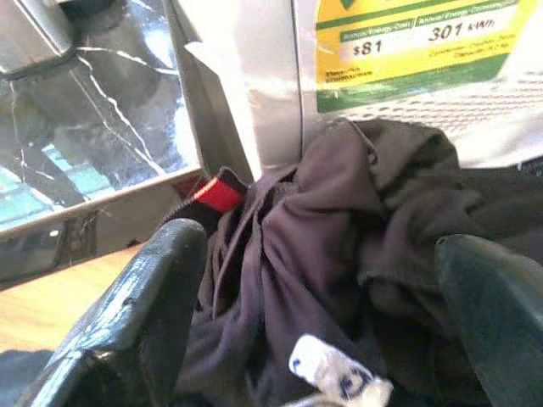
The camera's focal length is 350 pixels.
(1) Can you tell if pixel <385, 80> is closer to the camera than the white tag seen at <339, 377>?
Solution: no
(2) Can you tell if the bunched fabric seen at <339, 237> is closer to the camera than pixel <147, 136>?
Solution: yes
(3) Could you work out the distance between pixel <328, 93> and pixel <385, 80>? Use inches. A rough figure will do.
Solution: 1in
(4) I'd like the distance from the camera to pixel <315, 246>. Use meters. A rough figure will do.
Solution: 0.14m
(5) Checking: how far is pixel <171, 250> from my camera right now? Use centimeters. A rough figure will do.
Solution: 8cm
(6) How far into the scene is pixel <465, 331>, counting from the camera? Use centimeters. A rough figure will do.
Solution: 9cm
